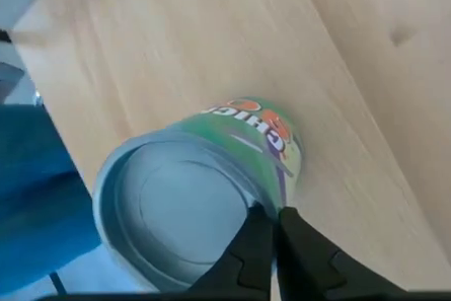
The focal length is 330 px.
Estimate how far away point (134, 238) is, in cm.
12.6
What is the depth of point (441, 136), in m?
0.276
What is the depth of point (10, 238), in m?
0.518
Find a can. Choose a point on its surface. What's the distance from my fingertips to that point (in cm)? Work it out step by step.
Where the fingertips would meet: at (276, 219), depth ≈ 10.9 cm
Can: at (183, 178), depth ≈ 11.4 cm
Ahead = object depth − fingertip depth = 11.4 − 10.9 = 0.5 cm
Right of the fingertips ≈ -3.2 cm
Down from the fingertips ≈ -1.3 cm
Straight-line distance = √(ahead² + right² + down²) = √(0.5² + (-3.2)² + (-1.3)²) = 3.5 cm
